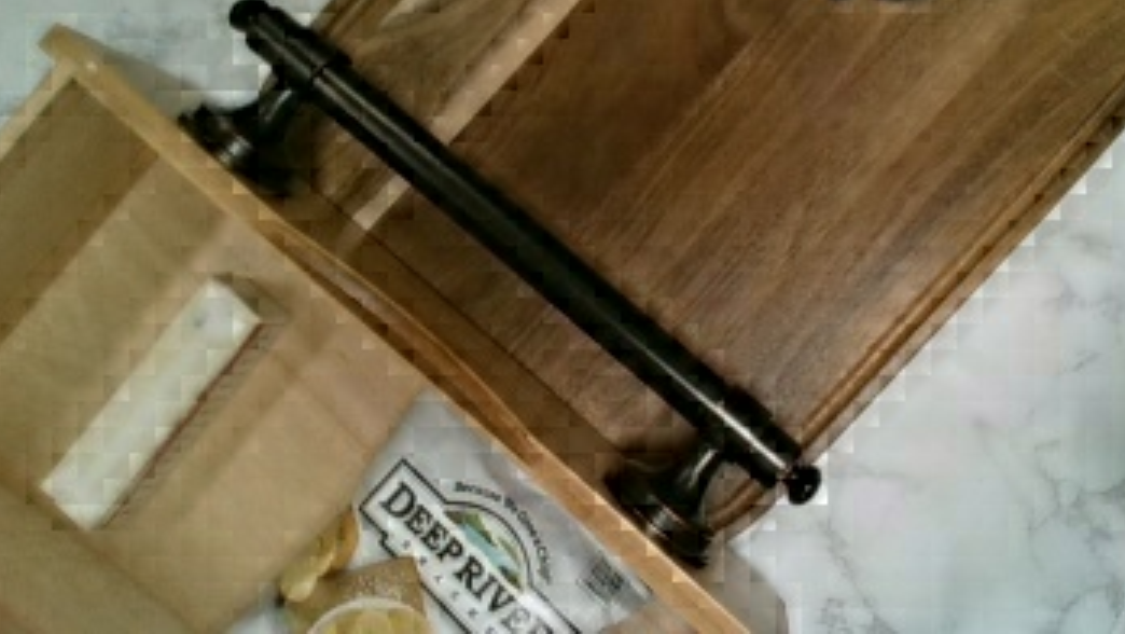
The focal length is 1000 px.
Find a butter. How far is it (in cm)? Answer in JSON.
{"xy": [150, 402], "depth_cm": 42.7}
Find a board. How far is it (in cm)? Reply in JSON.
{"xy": [816, 150], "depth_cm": 45.2}
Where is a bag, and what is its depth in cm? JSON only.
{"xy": [467, 554], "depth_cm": 41.2}
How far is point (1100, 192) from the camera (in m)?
0.456
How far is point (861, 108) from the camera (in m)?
0.451
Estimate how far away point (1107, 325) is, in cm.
45.4
